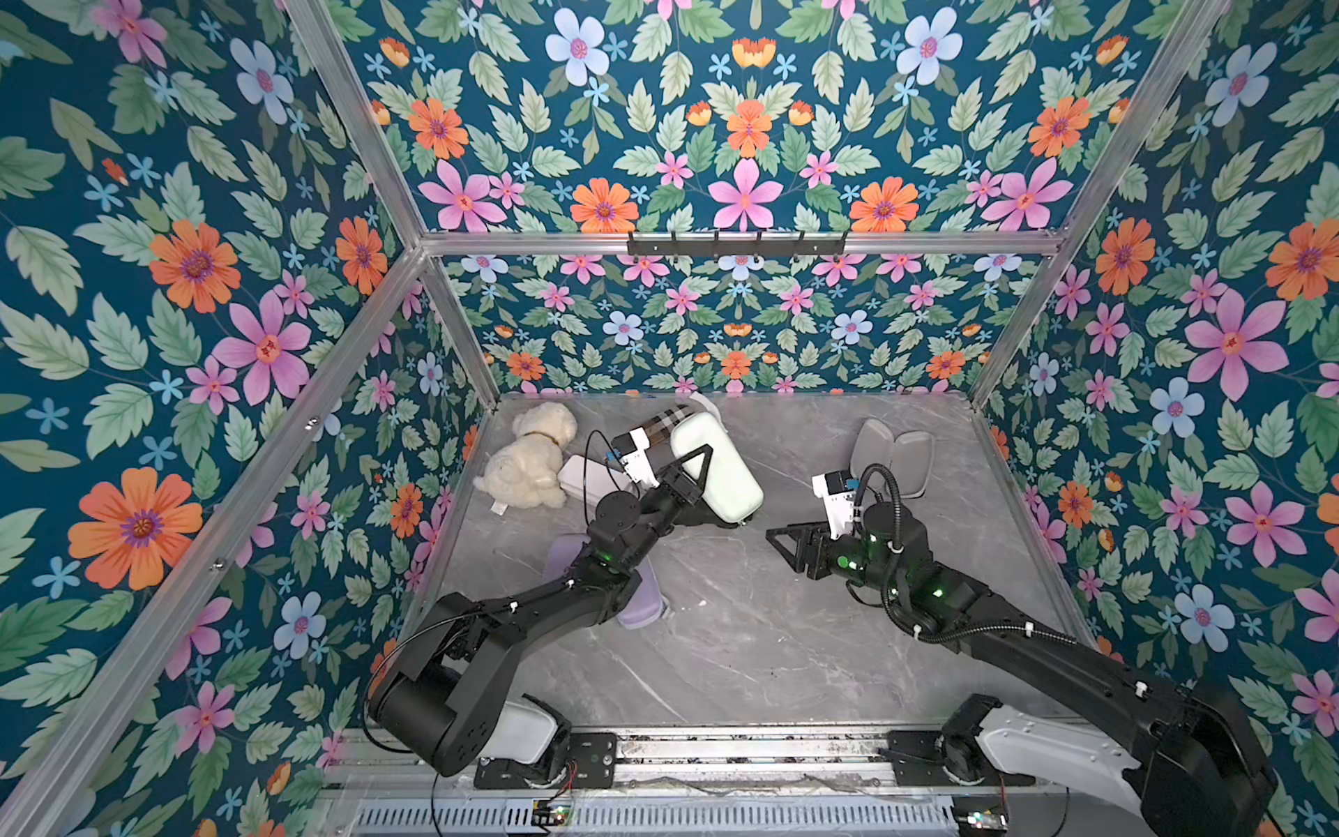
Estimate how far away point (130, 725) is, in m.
0.493
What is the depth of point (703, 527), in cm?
99.2
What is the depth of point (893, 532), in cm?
56.6
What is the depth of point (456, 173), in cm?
86.6
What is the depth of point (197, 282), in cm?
56.9
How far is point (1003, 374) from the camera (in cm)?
117.8
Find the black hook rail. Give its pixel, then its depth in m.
(759, 247), 0.943 m
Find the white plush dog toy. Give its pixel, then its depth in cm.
(522, 470), 98.1 cm
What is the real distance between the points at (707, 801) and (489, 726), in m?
0.413
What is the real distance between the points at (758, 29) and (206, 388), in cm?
83.0
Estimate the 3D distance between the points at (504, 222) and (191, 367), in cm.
52.8
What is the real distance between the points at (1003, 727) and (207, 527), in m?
0.948
